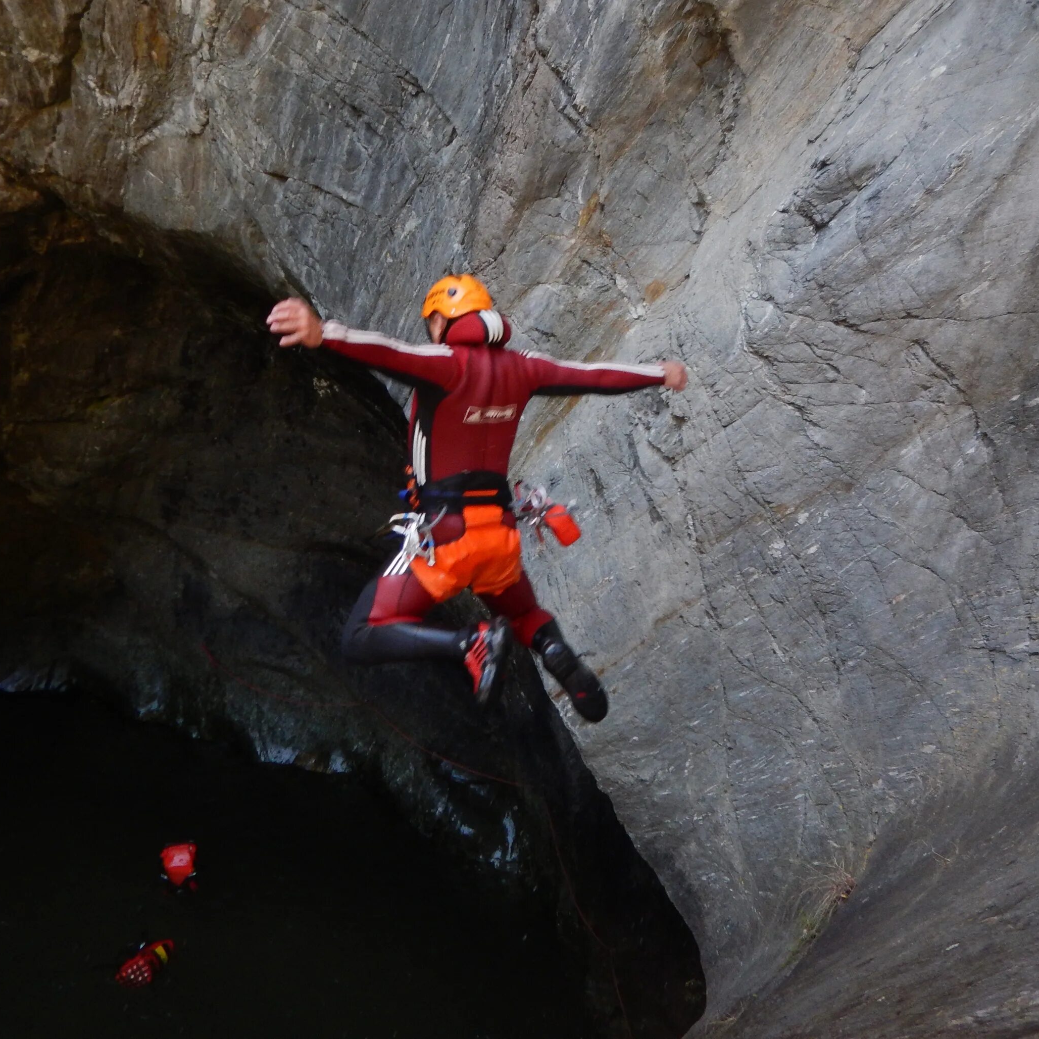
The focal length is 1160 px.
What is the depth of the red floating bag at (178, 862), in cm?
621.9
